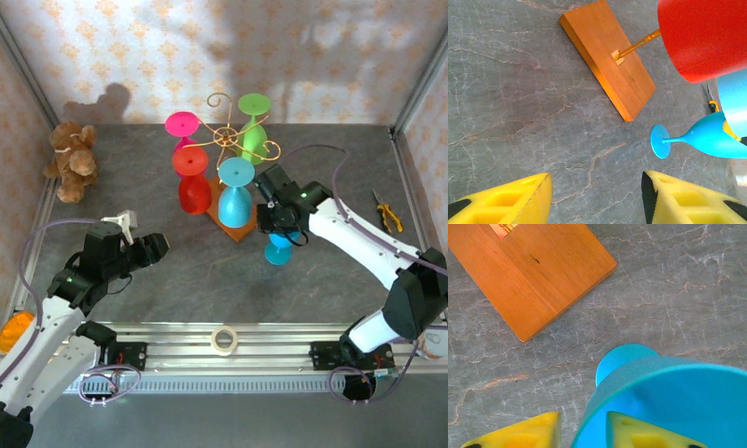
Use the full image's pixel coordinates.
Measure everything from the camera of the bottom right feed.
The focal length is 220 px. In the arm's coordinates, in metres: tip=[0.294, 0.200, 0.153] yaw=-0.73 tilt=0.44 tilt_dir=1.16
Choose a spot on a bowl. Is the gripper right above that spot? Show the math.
Bowl: at (692, 392)
Spot straight below the gripper: (603, 369)
Error right in the picture ≈ 0.058 m
Error up in the picture ≈ 0.003 m
Picture right, in the arm's axes = (cos(yaw), sin(yaw)) = (cos(-0.73), sin(-0.73)) = (0.745, -0.667)
Picture up, in the arm's axes = (-sin(yaw), cos(yaw)) = (0.667, 0.745)
Move = error right × picture right + error up × picture up = 0.058 × (0.745, -0.667) + 0.003 × (0.667, 0.745) = (0.045, -0.036) m
Goal = tip + move = (0.294, 0.200) + (0.045, -0.036) = (0.339, 0.164) m
Distance to move = √(0.045² + (-0.036)²) = 0.058 m
Lined up (within 0.02 m)? 0.058 ≥ 0.02, so no
